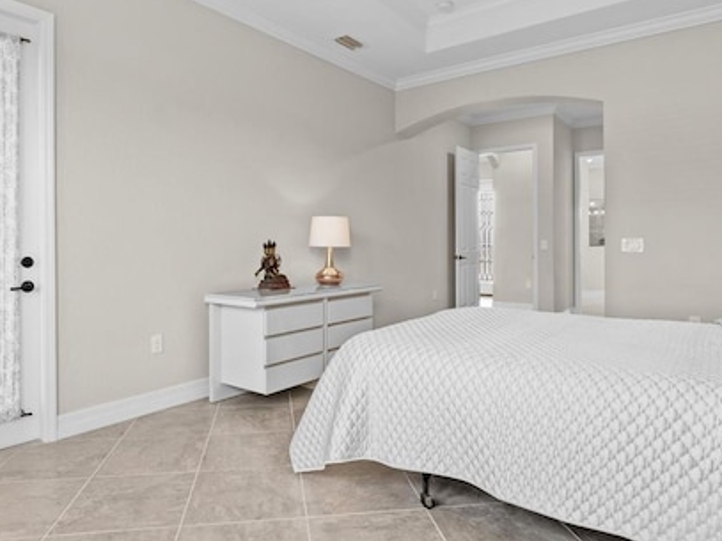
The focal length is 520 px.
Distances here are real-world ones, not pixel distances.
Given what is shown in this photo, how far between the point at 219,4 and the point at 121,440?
2895 mm

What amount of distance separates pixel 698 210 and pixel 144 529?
406cm

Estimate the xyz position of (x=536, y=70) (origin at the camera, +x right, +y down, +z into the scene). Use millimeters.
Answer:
(1505, -1735, 4467)

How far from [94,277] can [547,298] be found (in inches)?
228

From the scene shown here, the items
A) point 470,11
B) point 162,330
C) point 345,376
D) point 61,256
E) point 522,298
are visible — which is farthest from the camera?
point 522,298

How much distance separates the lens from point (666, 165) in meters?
3.99

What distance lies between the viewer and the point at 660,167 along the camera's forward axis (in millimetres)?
4010

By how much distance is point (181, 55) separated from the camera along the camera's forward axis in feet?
10.9

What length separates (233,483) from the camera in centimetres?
230

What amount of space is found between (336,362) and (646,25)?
3.59 m

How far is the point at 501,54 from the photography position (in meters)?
4.50

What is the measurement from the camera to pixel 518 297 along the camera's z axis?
7.94 m

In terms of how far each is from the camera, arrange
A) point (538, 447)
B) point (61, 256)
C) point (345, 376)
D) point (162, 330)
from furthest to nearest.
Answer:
point (162, 330) > point (61, 256) > point (345, 376) > point (538, 447)

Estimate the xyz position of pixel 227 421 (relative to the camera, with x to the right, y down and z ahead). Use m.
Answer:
(-0.81, 0.90, 3.10)

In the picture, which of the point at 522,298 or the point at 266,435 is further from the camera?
the point at 522,298

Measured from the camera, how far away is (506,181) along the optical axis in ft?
27.1

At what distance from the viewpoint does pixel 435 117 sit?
5.21 meters

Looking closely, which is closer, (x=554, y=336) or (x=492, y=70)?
(x=554, y=336)

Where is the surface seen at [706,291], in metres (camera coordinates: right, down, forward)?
(2.49, 0.15, 3.86)

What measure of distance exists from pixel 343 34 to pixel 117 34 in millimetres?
1858

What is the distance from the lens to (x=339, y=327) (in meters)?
3.89

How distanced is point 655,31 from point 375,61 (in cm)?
224

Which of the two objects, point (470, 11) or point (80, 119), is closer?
point (80, 119)
